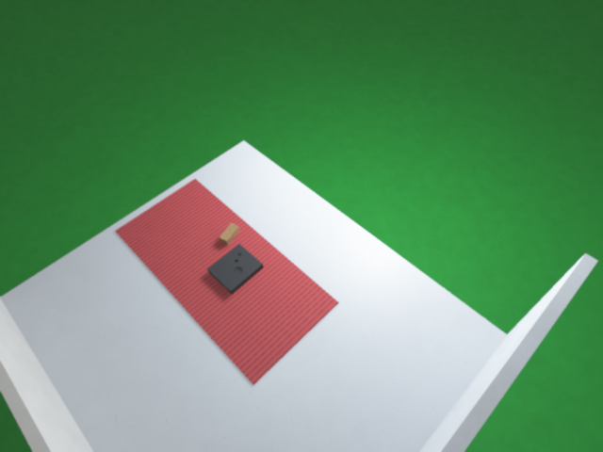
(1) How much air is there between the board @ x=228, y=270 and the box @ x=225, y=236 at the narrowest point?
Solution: 0.03 m
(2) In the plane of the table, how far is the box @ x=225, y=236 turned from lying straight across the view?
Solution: 61 degrees
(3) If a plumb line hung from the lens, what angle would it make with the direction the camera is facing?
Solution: 36 degrees
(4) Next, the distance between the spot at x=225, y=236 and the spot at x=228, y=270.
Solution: 0.10 m
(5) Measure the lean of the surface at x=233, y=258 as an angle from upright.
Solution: 88 degrees
